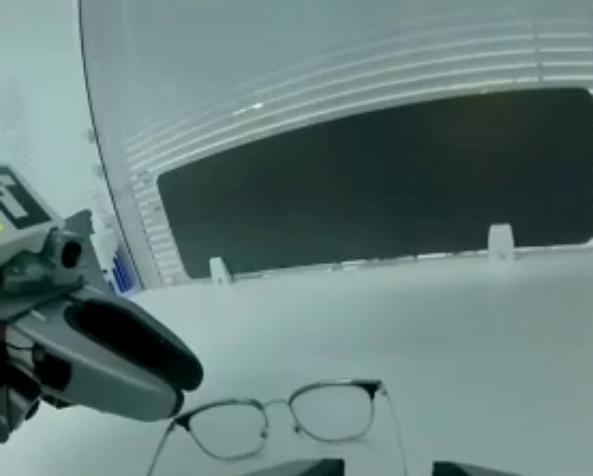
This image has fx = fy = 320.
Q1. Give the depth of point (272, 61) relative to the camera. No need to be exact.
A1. Relative to the camera, point (272, 61) sits at a depth of 57 centimetres.

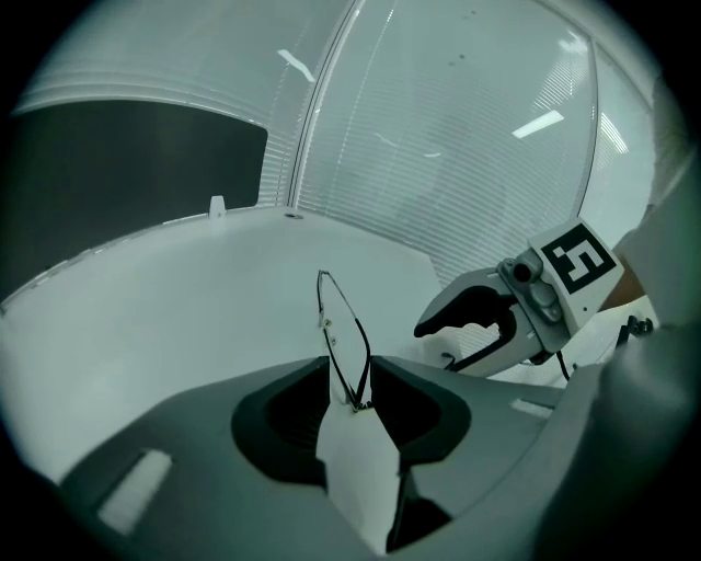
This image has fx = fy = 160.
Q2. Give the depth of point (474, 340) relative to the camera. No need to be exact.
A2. Relative to the camera, point (474, 340) sits at a depth of 62 centimetres.

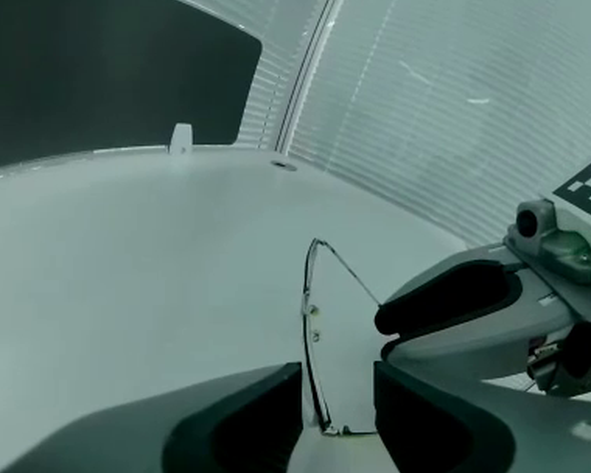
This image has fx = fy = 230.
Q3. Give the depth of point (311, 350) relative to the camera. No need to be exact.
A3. Relative to the camera, point (311, 350) sits at a depth of 16 centimetres.

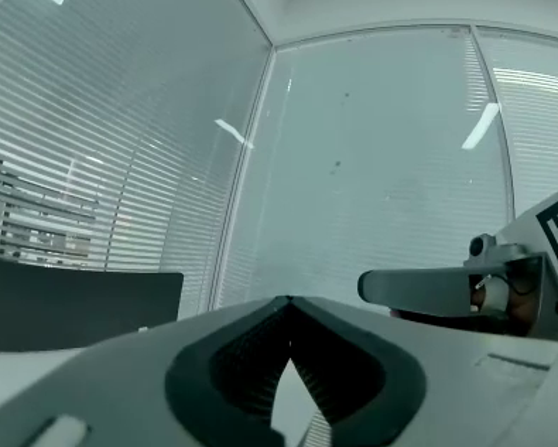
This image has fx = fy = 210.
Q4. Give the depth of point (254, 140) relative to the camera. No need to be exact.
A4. Relative to the camera, point (254, 140) sits at a depth of 106 centimetres.

